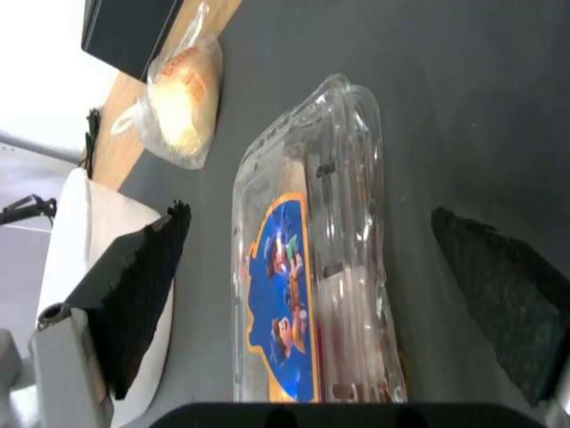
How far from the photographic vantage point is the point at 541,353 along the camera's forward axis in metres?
0.072

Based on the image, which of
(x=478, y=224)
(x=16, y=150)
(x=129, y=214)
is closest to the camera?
(x=478, y=224)

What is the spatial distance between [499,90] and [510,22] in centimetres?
2.5

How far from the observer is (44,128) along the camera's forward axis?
2.442 ft

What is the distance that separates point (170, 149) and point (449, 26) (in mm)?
259

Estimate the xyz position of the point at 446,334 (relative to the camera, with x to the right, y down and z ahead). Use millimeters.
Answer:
(75, 43, 134)

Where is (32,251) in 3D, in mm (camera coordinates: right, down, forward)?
(-898, 102, 1008)

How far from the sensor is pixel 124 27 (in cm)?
42.9

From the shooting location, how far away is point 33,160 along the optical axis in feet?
2.617

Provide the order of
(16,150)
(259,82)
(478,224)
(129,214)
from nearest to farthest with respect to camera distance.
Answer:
(478,224) < (259,82) < (129,214) < (16,150)

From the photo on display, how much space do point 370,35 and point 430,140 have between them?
0.229 ft

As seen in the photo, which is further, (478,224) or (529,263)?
(478,224)

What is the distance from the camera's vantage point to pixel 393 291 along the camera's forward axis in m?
0.152

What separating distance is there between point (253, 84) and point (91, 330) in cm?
21.8

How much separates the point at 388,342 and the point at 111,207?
0.912 ft

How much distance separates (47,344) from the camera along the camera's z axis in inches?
2.59

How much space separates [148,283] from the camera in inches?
3.71

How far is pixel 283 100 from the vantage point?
23.2 cm

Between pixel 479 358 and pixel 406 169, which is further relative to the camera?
pixel 406 169

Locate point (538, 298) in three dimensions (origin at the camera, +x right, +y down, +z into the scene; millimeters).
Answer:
(64, 16, 72)

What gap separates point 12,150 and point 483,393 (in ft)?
3.446

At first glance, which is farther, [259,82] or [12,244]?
[12,244]

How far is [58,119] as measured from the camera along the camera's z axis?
2.385 feet
